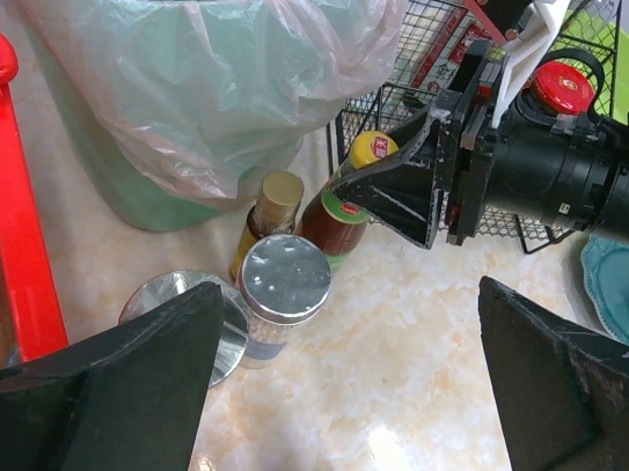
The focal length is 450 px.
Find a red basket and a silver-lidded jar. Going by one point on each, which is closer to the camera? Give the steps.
Red basket: at (31, 293), depth ≈ 15.6 cm
Silver-lidded jar: at (284, 278), depth ≈ 28.0 cm
Depths: 15.6 < 28.0
Closer to the camera: red basket
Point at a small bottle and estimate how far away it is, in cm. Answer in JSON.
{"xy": [273, 212], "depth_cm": 30.9}
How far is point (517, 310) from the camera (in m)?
0.114
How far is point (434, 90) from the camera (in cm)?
50.3
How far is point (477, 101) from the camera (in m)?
0.225
